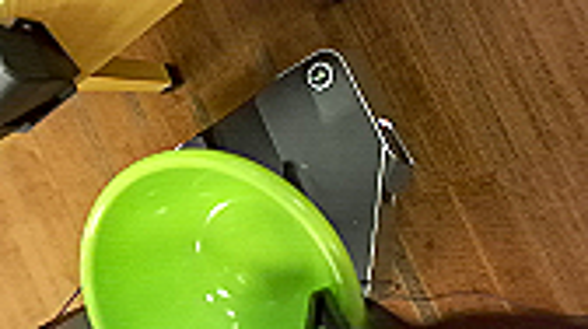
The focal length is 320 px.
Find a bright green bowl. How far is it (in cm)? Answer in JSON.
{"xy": [211, 250], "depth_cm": 17.1}
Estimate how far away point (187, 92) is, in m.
1.174
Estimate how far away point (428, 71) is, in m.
0.843
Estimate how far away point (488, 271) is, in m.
0.861
